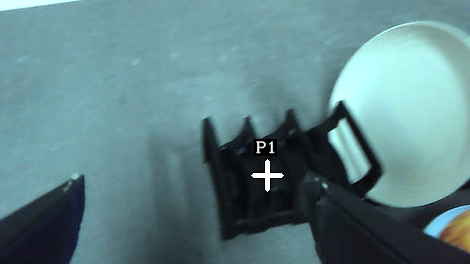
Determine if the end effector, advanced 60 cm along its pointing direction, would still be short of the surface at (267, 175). nope
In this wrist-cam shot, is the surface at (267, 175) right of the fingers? yep
